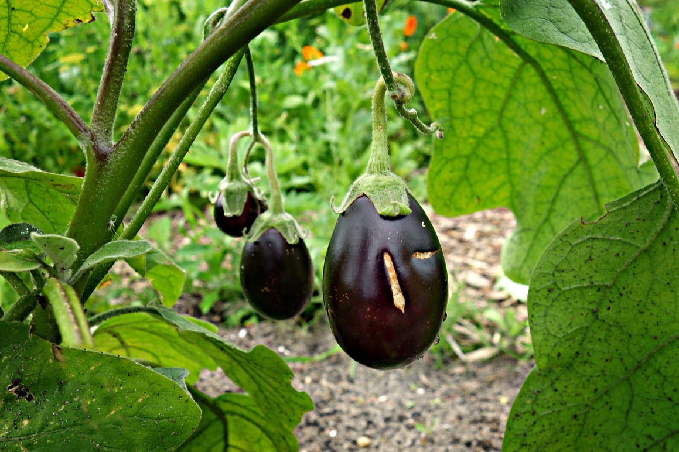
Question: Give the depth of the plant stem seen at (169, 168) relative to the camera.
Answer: 61.2 centimetres

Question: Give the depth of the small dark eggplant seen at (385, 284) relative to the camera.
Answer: 51.8 centimetres

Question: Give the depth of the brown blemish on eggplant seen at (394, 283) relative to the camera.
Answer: 51.8 centimetres

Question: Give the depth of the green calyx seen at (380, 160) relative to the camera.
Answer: 55.6 centimetres

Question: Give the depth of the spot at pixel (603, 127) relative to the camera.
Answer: 79.2 centimetres

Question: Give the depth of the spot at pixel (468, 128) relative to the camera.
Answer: 85.9 centimetres

